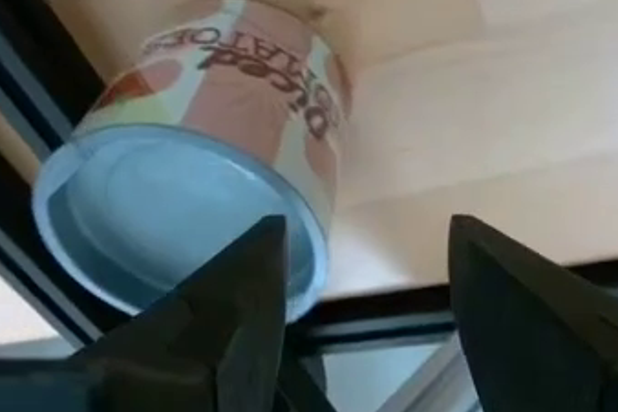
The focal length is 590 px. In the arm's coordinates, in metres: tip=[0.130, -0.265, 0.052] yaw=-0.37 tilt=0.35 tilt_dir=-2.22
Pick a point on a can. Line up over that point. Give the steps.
Can: pixel (258, 88)
Spot straight below the gripper: (372, 54)
Error right in the image ≈ -0.024 m
Error up in the image ≈ 0.011 m (as if seen from straight overhead; perspective puts the point's pixel below the landing spot)
Image right, in the arm's axes = (cos(yaw), sin(yaw)) = (cos(-0.37), sin(-0.37)) = (0.932, -0.362)
Image up, in the arm's axes = (-sin(yaw), cos(yaw)) = (0.362, 0.932)
Move = error right · image right + error up · image up = -0.024 · (0.932, -0.362) + 0.011 · (0.362, 0.932) = (-0.018, 0.019) m
Target = tip + move = (0.130, -0.265) + (-0.018, 0.019) = (0.112, -0.246) m
Distance to move = √((-0.018)² + 0.019²) = 0.026 m
Already lined up (within 0.02 m)? 0.026 ≥ 0.02, so no
